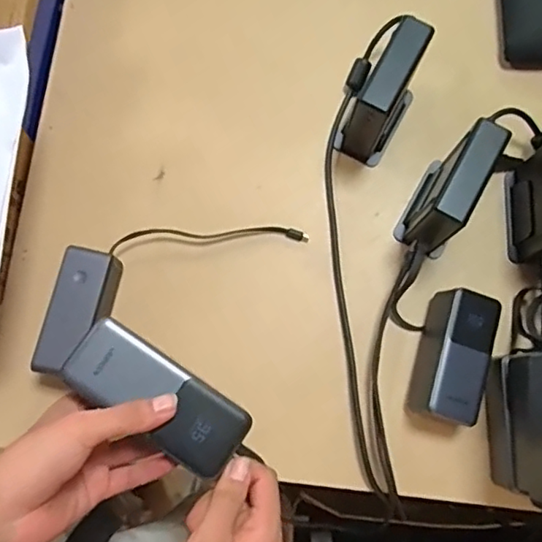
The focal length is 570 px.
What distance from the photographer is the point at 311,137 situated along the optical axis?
653 millimetres

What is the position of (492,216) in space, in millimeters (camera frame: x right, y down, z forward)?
(254, -62, 655)

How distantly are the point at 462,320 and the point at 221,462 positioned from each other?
0.300 metres

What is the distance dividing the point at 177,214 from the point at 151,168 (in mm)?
66

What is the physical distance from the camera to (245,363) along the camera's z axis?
0.646 metres

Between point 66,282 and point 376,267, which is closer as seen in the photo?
point 66,282

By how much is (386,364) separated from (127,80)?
1.440 ft

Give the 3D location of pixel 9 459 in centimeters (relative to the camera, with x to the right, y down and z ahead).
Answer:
(-15.7, 11.3, 34.2)

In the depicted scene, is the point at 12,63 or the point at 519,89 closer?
the point at 12,63

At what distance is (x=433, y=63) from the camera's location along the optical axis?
2.204ft

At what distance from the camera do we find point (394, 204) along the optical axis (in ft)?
2.113

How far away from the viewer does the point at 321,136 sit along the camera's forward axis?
0.654 m

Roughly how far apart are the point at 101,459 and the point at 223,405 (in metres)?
0.102

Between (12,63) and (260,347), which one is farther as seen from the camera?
(260,347)

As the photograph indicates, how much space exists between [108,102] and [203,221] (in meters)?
0.185

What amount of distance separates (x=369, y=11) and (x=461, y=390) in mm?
452

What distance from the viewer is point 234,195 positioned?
2.085 ft

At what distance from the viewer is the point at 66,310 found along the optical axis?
0.557 m

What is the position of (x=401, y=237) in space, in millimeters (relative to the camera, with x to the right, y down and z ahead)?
(146, -38, 637)

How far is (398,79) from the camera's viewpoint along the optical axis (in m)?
0.553

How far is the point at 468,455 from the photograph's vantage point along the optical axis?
0.585 metres
